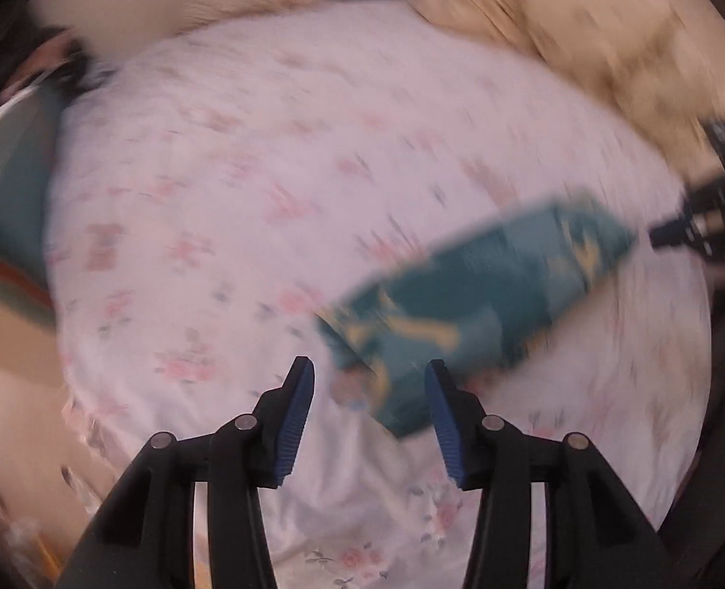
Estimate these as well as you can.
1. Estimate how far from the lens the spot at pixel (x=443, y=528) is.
around 16.1 cm
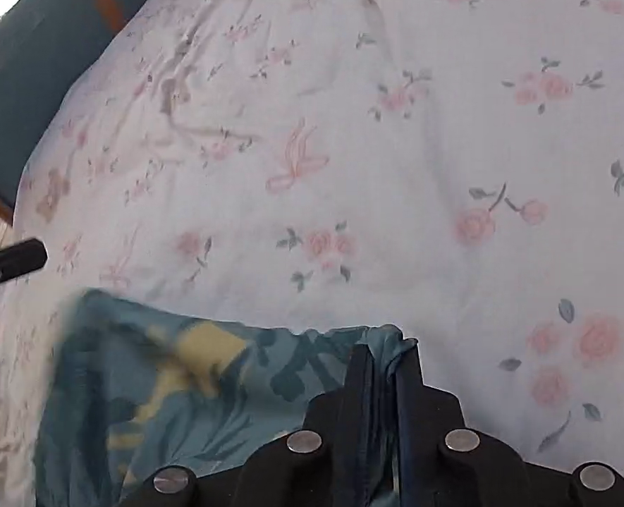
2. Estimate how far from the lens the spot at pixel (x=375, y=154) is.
around 23.6 cm
